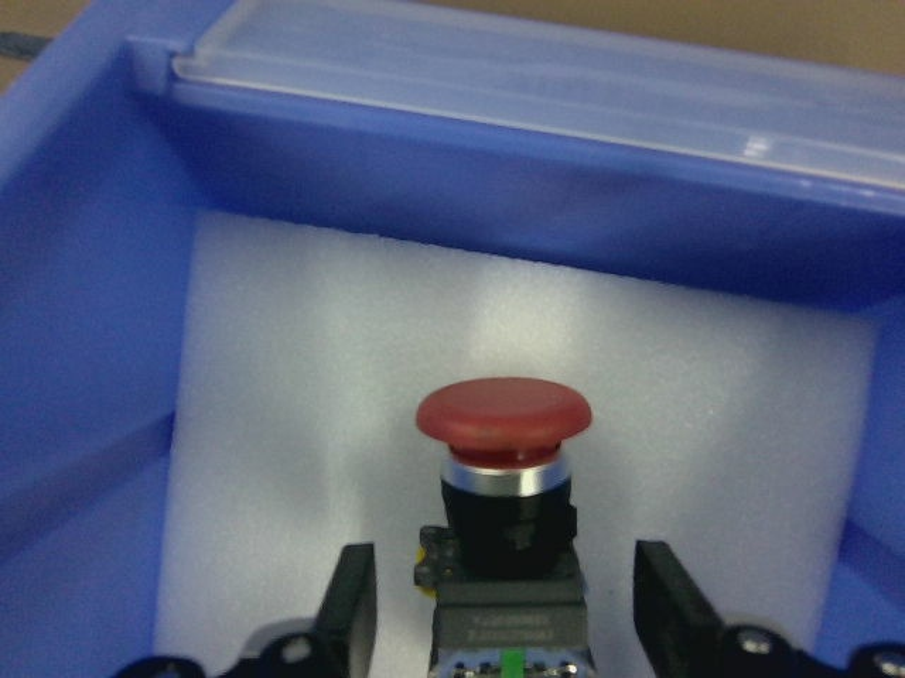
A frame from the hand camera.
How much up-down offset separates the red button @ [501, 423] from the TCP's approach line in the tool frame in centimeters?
Up by 4.3 centimeters
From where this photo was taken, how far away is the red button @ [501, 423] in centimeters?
13.7 centimeters
